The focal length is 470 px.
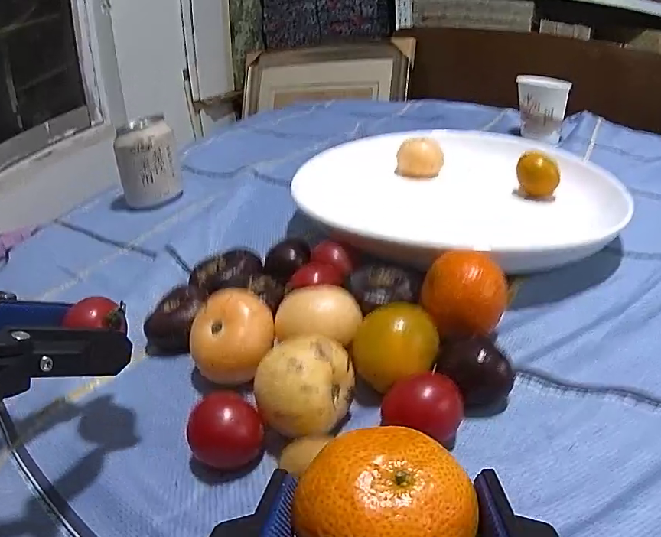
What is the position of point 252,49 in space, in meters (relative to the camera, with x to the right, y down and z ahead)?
(-0.329, -0.899, 1.756)

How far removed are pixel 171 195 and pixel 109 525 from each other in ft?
1.239

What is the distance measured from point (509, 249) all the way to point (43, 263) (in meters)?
0.398

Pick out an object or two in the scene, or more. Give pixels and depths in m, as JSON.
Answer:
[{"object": "orange", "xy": [385, 515], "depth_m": 0.090}]

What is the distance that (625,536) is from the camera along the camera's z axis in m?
0.117

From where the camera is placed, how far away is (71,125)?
1325 mm

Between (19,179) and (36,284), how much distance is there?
3.506 feet

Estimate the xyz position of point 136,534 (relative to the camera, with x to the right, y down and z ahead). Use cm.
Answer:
(-7.6, 9.4, 14.5)

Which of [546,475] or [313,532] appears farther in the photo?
[546,475]

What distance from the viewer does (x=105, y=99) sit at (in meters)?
1.394

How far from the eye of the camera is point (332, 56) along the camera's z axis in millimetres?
1534

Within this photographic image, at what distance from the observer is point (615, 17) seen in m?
1.124

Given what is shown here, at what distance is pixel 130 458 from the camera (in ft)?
0.592

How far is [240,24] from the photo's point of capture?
1.677 m

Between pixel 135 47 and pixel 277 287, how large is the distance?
4.859 feet

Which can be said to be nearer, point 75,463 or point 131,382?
point 75,463

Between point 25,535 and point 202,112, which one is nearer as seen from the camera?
point 25,535

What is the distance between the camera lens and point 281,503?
0.099 metres
